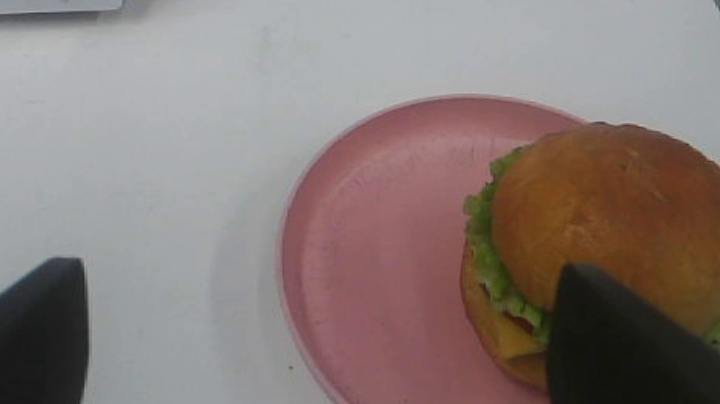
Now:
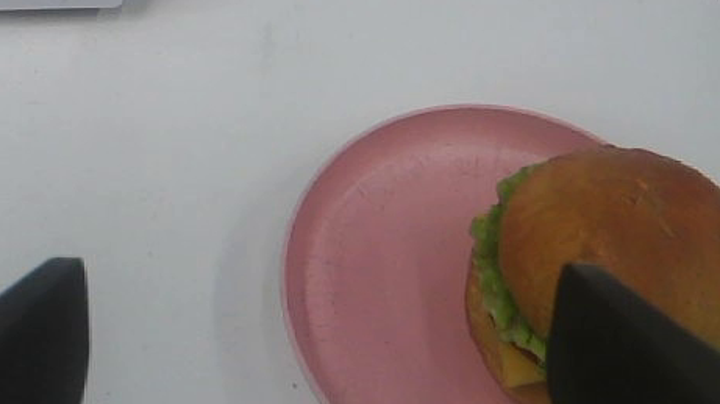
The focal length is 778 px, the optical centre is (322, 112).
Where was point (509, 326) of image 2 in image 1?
[503, 297]
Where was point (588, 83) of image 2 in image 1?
[581, 77]
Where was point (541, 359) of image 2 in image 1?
[535, 328]
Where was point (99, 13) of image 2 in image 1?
[99, 16]
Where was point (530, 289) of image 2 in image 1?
[522, 256]
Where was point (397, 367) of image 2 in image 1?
[394, 349]
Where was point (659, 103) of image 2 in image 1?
[652, 96]
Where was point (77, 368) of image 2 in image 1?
on the gripper
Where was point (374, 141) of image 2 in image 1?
[369, 131]
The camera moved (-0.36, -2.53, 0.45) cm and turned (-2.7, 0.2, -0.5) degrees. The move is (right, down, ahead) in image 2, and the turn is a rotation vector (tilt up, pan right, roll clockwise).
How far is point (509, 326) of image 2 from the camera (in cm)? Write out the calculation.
In image 1: (503, 297)
Lens distortion: small
Corrected for the turn = (503, 297) rotated by (2.7, -0.2, 0.5) degrees = (497, 260)
Parallax in y = 260 - 326 = -66 px
Pixels from centre = 260 - 112 = 148 px
Depth = (focal length · move down - pixels from centre · move ahead) / parallax = (778 · (-2.53) - 148 · 0.45) / (-66) = (-1968.34 - 66.6) / (-66) = -2034.94 / (-66) = 30.8 cm
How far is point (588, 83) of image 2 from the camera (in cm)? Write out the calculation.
In image 1: (581, 77)
Lens distortion: small
Corrected for the turn = (581, 77) rotated by (2.7, -0.2, 0.5) degrees = (579, 42)
Parallax in y = 42 - 83 = -41 px
Pixels from centre = 42 - 112 = -70 px
Depth = (focal length · move down - pixels from centre · move ahead) / parallax = (778 · (-2.53) - (-70) · 0.45) / (-41) = (-1968.34 - (-31.5)) / (-41) = -1936.84 / (-41) = 47.2 cm
